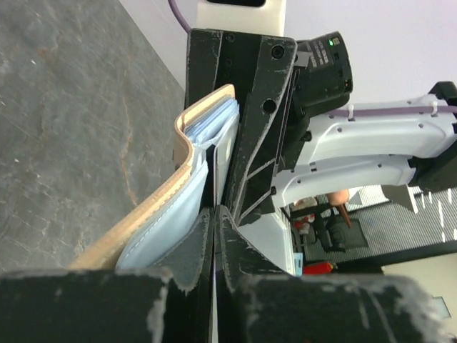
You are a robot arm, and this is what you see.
Question: Does the tan cover at (146,214) appear on the right-hand side relative to the gripper?
Answer: no

